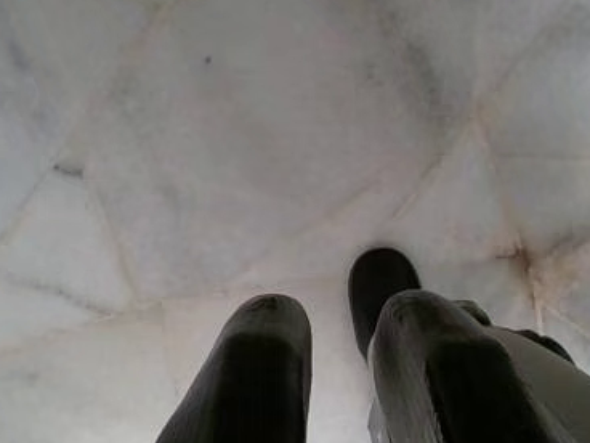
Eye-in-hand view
Operator: What's the z-distance of the surface at [533, 256] from the camera in millimeters? Reply in plain English.
Robot: Relative to the camera, the surface at [533, 256] sits at a depth of 645 mm.
Operator: Checking: how far is the surface at [247, 252] from the surface at [153, 231] in millimeters? Reply in plain English.
Robot: Measured point to point, the surface at [247, 252] and the surface at [153, 231] are 103 mm apart.
Operator: the depth at the surface at [247, 252] in millimeters? Reply in plain English.
Robot: The camera sees the surface at [247, 252] at a depth of 673 mm.
